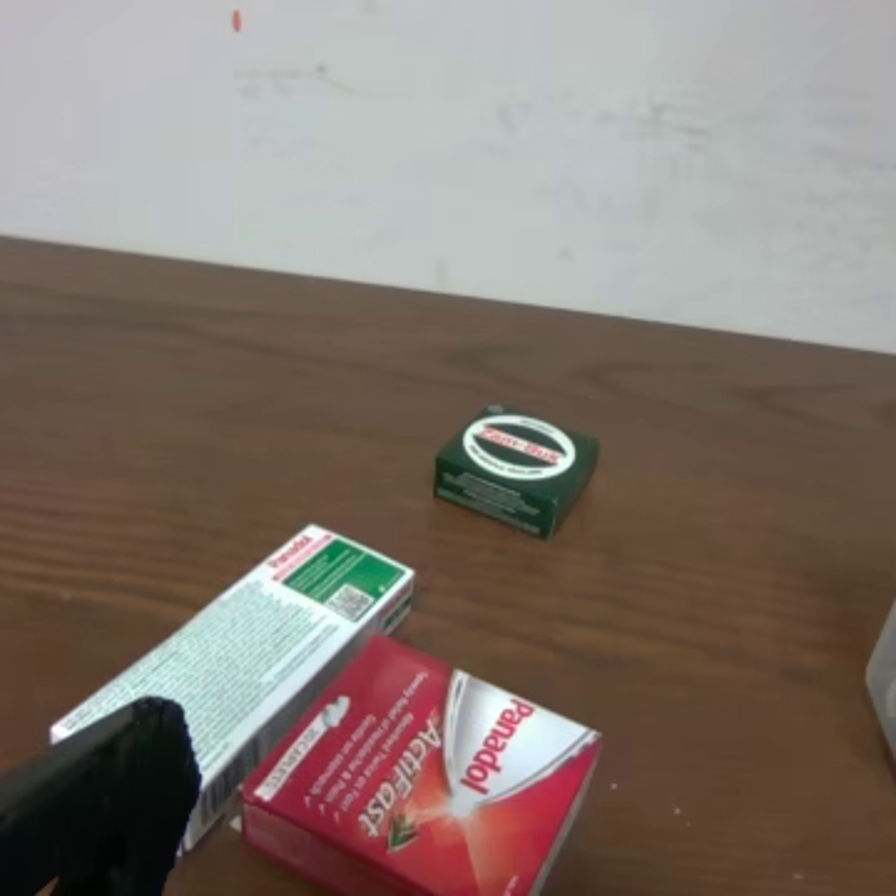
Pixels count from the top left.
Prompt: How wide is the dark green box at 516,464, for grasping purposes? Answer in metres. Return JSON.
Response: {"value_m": 0.068}

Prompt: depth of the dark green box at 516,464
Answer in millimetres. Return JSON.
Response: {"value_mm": 389}

